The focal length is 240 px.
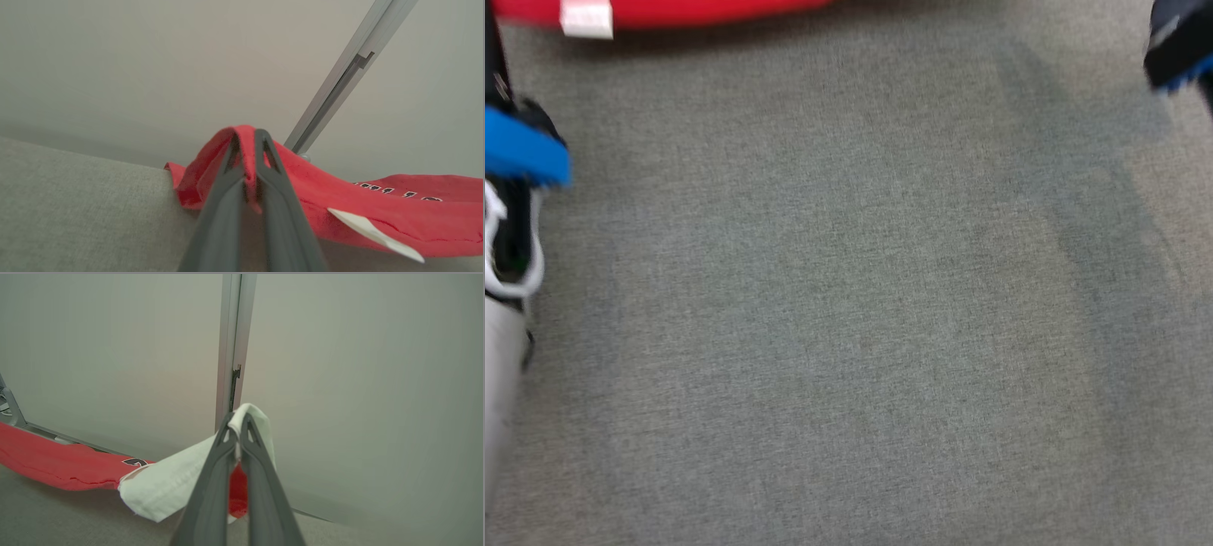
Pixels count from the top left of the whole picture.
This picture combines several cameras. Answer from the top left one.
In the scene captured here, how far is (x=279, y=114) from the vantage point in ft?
1.575

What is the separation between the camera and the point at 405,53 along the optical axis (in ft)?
1.358

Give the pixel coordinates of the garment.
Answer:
(386,218)

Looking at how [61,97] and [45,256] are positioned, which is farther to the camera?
[61,97]

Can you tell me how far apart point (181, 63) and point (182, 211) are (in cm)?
28.0

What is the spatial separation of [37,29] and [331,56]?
1.562 ft

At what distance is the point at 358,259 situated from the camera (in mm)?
228

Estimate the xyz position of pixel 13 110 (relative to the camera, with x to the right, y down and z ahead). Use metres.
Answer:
(-0.419, -0.046, 0.449)

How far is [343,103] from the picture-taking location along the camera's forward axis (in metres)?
0.474

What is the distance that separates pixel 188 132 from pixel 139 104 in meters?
0.105

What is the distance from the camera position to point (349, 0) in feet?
1.174

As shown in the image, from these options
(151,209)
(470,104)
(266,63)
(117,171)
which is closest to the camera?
(151,209)

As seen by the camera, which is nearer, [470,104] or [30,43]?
[30,43]

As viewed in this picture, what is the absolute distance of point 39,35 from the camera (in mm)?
374

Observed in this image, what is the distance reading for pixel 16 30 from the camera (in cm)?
36.8

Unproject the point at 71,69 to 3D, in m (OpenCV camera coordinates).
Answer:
(-0.284, -0.112, 0.409)

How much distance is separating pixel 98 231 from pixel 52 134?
0.421m

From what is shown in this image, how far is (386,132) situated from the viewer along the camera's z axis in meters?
0.520
